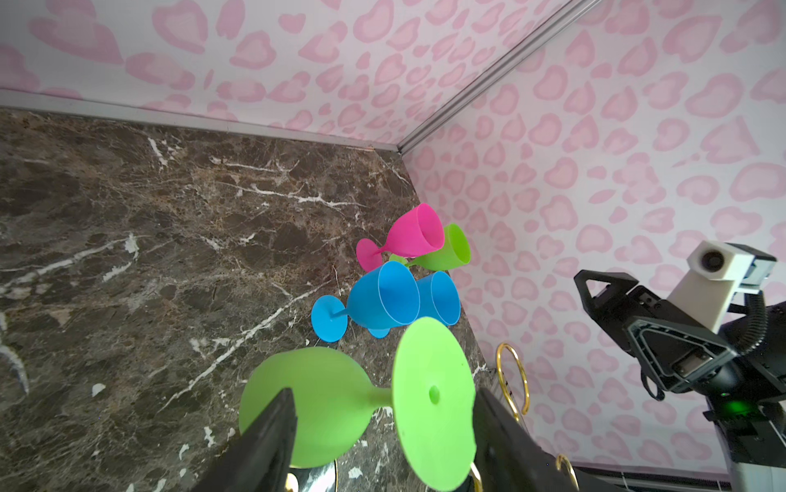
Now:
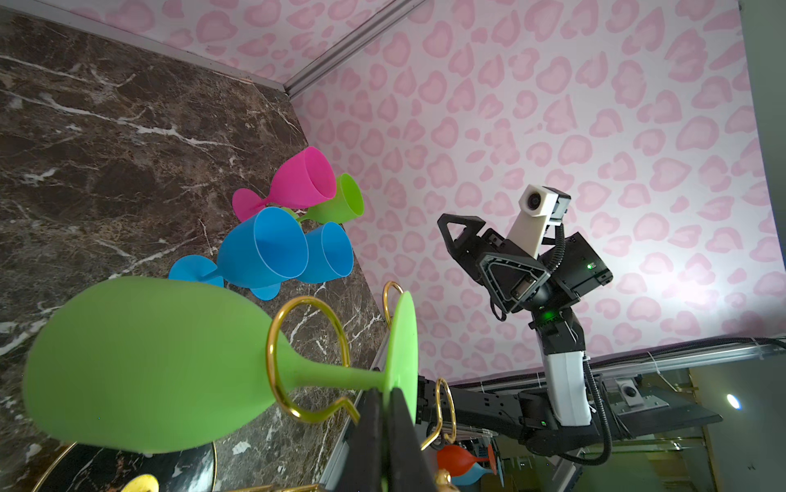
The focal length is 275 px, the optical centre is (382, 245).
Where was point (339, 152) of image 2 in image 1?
[444, 199]
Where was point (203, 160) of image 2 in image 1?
[337, 218]
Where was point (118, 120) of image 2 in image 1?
[288, 195]
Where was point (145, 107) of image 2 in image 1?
[304, 183]
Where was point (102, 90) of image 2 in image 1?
[281, 175]
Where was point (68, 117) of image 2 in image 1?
[262, 197]
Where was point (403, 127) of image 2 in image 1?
[511, 172]
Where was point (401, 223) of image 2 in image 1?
[510, 268]
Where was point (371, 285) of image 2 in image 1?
[475, 330]
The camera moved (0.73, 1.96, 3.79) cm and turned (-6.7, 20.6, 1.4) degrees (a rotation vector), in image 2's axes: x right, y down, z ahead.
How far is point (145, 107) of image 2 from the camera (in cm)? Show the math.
Same point in image 1: (304, 183)
Lens distortion: small, but non-square pixels can throw off triangulation
Estimated depth ~ 39.7 cm
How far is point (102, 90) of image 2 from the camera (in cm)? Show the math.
Same point in image 1: (281, 175)
Lens distortion: small, but non-square pixels can throw off triangulation
Estimated depth ~ 35.4 cm
